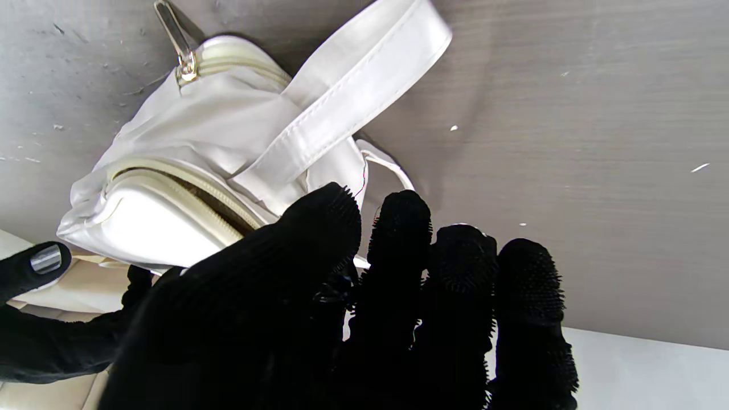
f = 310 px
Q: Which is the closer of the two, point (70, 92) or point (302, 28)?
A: point (302, 28)
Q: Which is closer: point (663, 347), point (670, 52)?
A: point (670, 52)
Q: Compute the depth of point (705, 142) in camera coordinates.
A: 16.3 cm
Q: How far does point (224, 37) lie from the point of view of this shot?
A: 17.0 cm
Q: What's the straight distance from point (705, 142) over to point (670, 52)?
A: 6.9 cm
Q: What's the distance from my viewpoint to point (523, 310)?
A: 10.0 cm
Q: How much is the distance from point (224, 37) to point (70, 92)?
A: 18.0 cm
